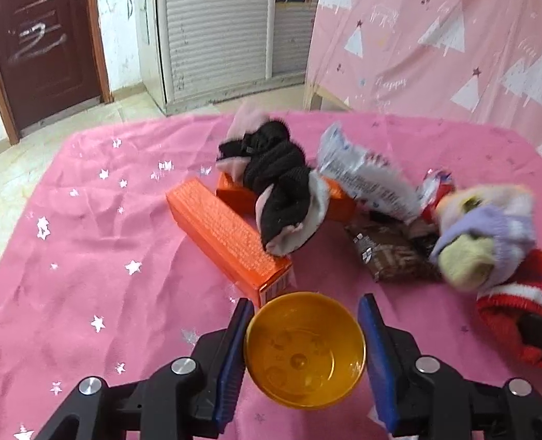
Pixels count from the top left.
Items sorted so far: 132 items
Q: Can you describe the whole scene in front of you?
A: I see a table with a pink, star-patterned cover and a pile of mixed items on it, including an orange box, a bundled black-and-white sock, shiny wrappers and other colourful fabric bundles. A round, orange-coloured object is between my dark gripper fingers. In the background there is a pale tiled floor, a dark door and a light-coloured slatted cabinet.
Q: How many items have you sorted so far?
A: I have sorted 132 items so far.
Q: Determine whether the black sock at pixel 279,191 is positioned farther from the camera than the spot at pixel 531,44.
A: no
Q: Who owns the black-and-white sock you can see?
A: I can't tell from the photo who owns it.
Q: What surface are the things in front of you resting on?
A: A pink cover with white stars
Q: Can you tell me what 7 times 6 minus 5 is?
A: It's 37
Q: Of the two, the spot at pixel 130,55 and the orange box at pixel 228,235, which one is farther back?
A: the spot at pixel 130,55
